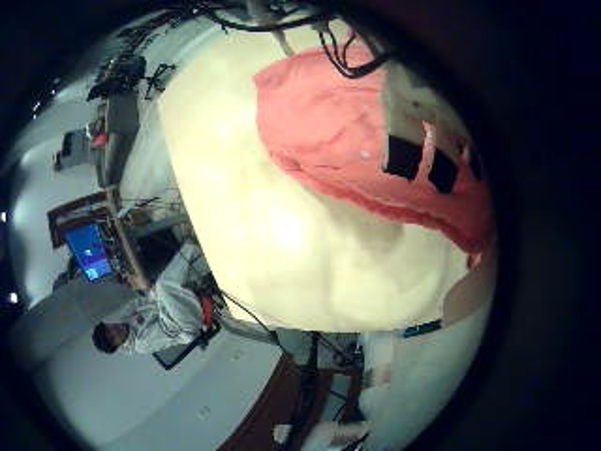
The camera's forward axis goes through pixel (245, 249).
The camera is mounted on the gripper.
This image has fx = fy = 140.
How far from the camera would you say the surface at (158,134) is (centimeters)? roughly 132.0 cm
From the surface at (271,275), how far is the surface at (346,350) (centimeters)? roughly 38.4 cm
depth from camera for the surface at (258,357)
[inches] roughly 56.4 in
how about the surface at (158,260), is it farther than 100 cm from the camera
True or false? true
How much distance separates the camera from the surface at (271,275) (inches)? roughly 11.4 in
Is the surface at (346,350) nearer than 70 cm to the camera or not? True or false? true
